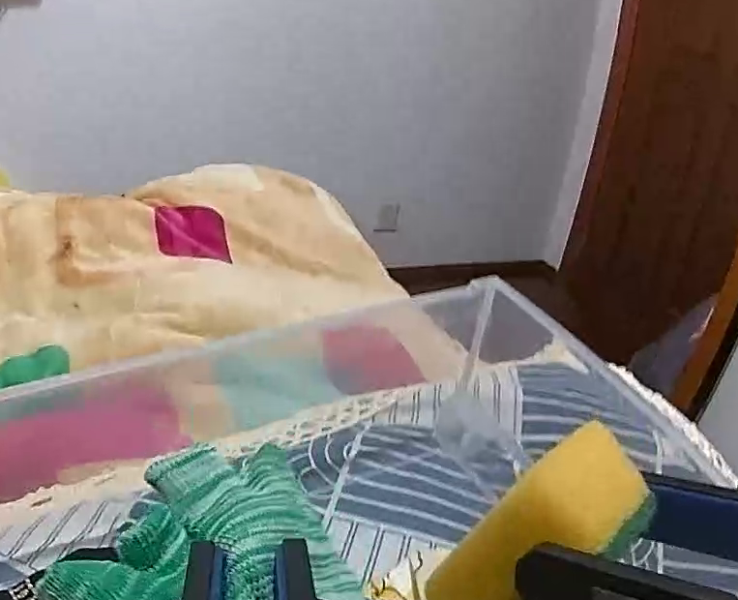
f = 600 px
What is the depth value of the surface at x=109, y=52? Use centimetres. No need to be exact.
121cm

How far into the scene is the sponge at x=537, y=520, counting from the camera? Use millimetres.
127mm

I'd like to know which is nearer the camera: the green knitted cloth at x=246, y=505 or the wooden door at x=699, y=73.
the green knitted cloth

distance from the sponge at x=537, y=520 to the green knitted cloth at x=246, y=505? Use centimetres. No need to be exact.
7cm

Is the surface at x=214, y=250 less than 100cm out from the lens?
yes

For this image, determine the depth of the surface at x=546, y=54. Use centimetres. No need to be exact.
197cm

